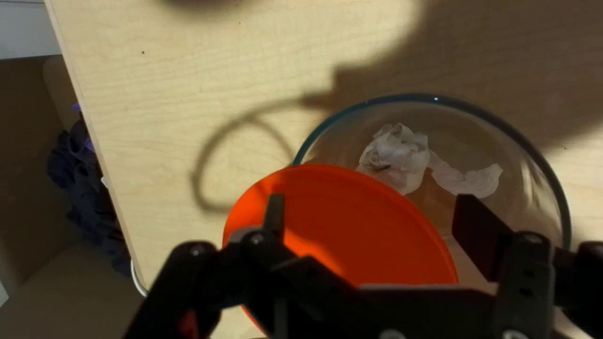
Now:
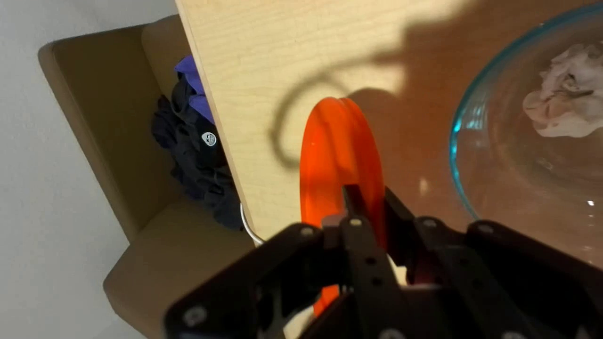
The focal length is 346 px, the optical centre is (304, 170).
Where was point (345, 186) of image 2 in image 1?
moved
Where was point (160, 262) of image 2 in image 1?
[44, 320]
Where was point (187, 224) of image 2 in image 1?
[82, 274]
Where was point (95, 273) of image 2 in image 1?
out of view
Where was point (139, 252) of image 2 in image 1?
[18, 309]
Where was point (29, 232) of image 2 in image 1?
out of view
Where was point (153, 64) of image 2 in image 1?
[55, 97]
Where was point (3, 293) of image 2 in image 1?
out of view
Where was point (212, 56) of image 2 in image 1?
[99, 105]
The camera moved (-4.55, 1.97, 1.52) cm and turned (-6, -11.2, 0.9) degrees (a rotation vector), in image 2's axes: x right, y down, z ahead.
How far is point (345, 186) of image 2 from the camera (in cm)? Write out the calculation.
Same point in image 1: it moved, so can't triangulate
Estimated depth ≈ 16.2 cm
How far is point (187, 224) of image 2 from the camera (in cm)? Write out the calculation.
Same point in image 1: (82, 274)
Lens distortion: small
Without the rotation = (82, 274) rotated by (6, 11.2, -0.9) degrees = (173, 230)
Parallax in x = 173 − 187 = -14 px
Pixels from centre = 173 − 304 = -131 px
Depth = (focal length × move right − pixels from centre × move ahead) ÷ parallax = (346 × (-4.55) − (-131) × 1.52) ÷ (-14) = (-1574.3 − (-199.12)) ÷ (-14) = -1375.18 ÷ (-14) = 98.2 cm
